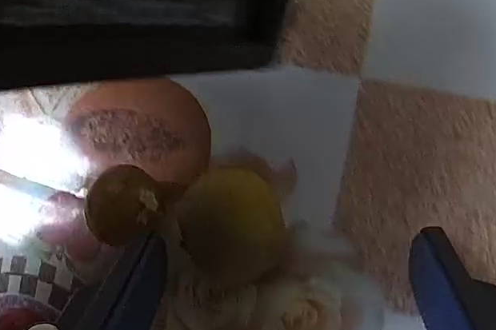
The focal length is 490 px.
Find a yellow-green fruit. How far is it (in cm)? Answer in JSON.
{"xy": [238, 224], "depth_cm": 11.5}
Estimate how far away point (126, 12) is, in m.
0.061
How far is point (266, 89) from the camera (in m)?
0.146
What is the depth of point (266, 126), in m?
0.142
